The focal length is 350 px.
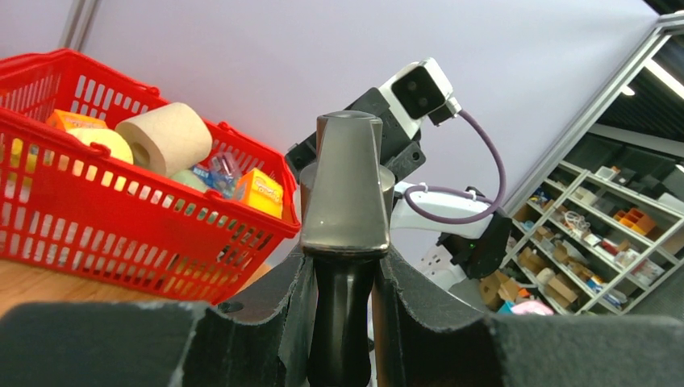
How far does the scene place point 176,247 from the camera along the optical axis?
0.54m

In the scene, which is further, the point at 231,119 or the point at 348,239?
the point at 231,119

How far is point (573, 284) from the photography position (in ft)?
14.02

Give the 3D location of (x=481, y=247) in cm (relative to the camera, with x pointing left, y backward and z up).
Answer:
(-20.7, -53.9, -7.9)

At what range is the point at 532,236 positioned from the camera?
5037mm

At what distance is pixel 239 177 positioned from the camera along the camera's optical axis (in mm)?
711

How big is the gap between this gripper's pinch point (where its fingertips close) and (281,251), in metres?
0.79

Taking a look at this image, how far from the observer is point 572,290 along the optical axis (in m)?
4.19

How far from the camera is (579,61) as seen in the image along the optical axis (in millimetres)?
758

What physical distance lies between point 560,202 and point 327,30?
5.35 m

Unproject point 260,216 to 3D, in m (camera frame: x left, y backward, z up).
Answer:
(0.131, -0.524, -0.030)

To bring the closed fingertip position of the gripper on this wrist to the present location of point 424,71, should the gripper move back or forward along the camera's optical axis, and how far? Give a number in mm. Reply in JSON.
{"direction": "forward", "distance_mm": 152}

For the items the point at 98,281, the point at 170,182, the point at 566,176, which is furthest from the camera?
the point at 566,176

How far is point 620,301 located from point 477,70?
14.237ft

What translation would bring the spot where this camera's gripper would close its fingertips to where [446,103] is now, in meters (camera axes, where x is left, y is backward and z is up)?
(-0.091, -0.169, 0.103)

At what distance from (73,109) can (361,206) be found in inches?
30.19

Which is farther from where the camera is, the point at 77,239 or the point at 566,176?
the point at 566,176

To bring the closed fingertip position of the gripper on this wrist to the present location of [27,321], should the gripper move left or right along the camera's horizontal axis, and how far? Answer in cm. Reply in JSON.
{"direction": "left", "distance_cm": 2.9}

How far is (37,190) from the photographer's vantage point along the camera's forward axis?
1.454ft

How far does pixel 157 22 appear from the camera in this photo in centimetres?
72.3

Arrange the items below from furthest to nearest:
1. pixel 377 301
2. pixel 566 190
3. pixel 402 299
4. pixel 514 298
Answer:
pixel 566 190
pixel 514 298
pixel 377 301
pixel 402 299

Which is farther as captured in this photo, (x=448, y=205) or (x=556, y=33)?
(x=556, y=33)

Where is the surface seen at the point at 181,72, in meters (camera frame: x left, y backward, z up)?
(0.364, -0.758, 0.271)

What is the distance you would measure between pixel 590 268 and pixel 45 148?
17.339 feet

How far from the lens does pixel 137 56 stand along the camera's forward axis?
29.38 inches

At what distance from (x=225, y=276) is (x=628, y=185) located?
5.46m

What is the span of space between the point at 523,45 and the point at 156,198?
30.35 inches
